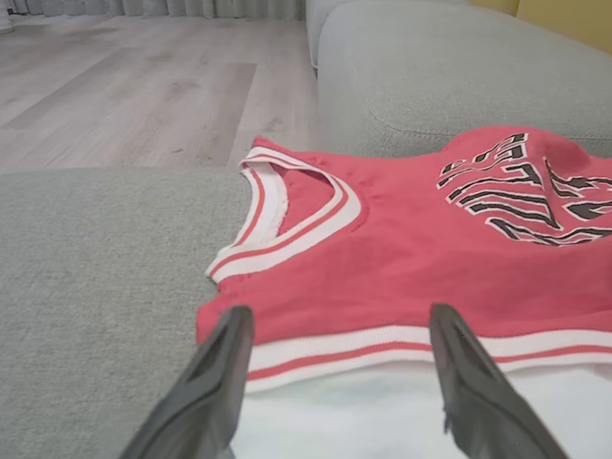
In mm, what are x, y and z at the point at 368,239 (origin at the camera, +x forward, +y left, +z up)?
(201, -29, -5)

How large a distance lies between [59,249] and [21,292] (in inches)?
1.46

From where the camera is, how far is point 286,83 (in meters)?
1.922

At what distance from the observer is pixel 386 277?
0.597ft

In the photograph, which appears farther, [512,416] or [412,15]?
[412,15]

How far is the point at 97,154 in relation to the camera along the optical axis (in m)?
1.278

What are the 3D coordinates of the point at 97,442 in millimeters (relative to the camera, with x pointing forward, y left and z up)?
(137, 66, -67)

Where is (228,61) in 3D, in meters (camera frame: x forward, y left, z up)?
(2.226, 0.357, 0.787)

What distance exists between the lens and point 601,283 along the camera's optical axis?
0.557ft

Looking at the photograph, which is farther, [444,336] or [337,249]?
[337,249]

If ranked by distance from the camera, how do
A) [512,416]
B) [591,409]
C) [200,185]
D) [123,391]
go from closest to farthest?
[512,416]
[591,409]
[123,391]
[200,185]

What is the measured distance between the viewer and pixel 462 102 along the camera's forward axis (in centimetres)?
55.2

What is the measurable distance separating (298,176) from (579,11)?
1.135m

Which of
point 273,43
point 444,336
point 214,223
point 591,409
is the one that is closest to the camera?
point 444,336

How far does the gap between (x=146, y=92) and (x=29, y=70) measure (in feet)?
2.145

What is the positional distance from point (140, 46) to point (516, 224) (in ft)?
8.569

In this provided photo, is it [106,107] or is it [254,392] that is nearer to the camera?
[254,392]

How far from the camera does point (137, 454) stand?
0.065 meters

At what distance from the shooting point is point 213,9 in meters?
3.342

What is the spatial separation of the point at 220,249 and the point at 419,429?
138 mm

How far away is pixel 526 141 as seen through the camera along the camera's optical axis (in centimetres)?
29.6

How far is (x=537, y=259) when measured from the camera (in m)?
0.176

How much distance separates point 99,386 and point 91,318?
0.041 metres
